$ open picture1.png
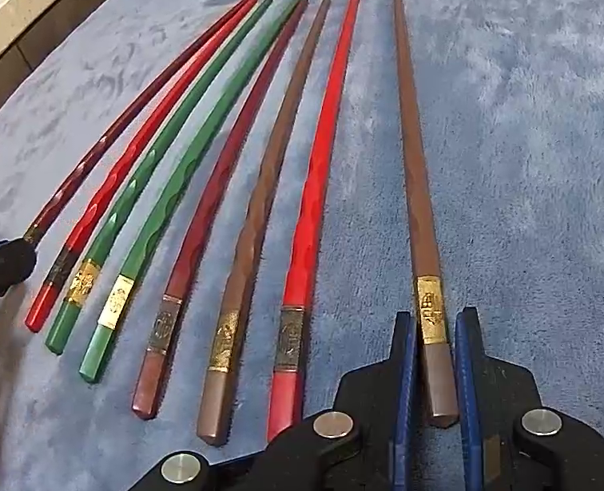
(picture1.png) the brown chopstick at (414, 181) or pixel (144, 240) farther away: pixel (144, 240)
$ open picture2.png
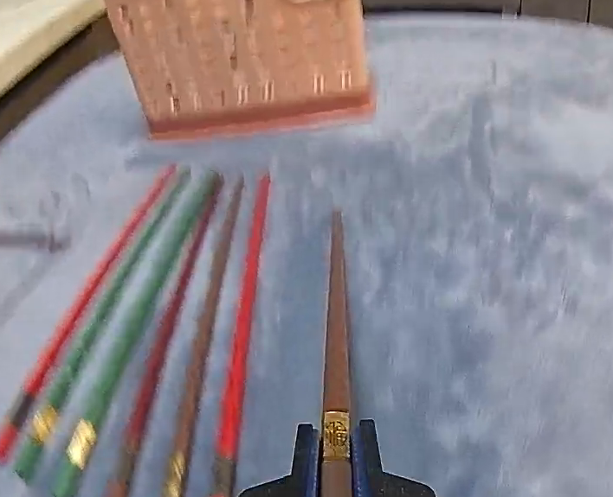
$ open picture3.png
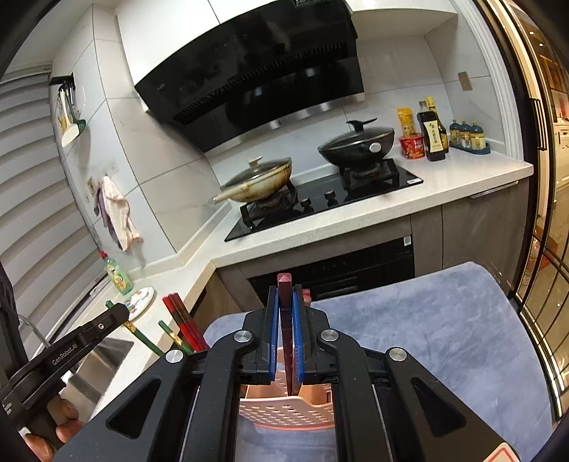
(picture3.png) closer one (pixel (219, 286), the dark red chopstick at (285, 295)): dark red chopstick at (285, 295)
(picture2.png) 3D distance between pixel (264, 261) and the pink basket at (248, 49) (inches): 6.6
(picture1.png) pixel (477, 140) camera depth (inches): 6.1
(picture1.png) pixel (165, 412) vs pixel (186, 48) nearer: pixel (165, 412)
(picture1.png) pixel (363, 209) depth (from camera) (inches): 6.1
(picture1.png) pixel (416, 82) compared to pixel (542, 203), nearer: pixel (542, 203)
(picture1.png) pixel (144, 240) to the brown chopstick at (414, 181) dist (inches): 4.1
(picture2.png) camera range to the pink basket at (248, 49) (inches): 14.4
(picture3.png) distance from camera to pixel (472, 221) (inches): 22.0
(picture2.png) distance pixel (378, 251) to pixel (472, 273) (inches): 2.0
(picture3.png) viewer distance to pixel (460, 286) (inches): 12.5
